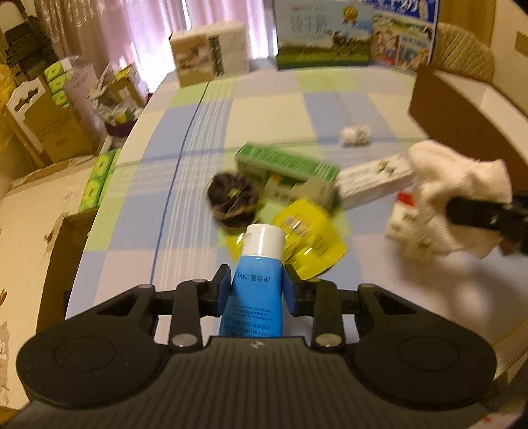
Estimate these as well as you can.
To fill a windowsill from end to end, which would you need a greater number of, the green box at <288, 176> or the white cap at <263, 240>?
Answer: the white cap
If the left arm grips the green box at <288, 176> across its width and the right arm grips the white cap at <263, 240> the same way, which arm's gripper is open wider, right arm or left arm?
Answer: left arm
